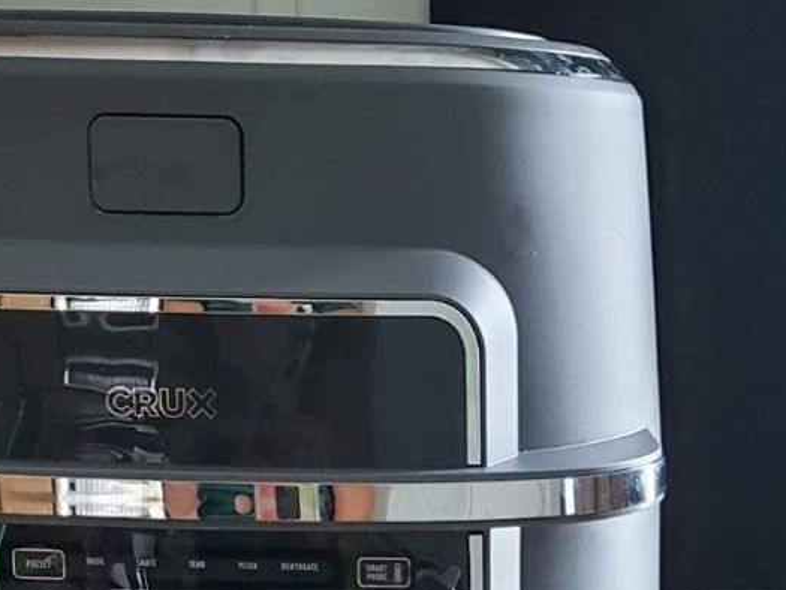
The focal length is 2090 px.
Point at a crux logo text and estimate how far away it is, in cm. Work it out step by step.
Location: (160, 402)
Endpoints: (105, 402), (213, 403)
Size in pixels = √((213 - 105)² + (403 - 402)²) = 108 px
True size ≈ 3.8 cm
Depth = focal length × true size / size in pixels = 2090 × 3.8 / 108 = 73.5 cm
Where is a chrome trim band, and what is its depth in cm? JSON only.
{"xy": [183, 494], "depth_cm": 72.6}
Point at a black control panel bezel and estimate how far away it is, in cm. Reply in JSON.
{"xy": [175, 565], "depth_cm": 76.0}
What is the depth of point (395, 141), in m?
0.725
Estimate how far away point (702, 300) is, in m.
1.065
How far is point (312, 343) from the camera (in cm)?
73.1
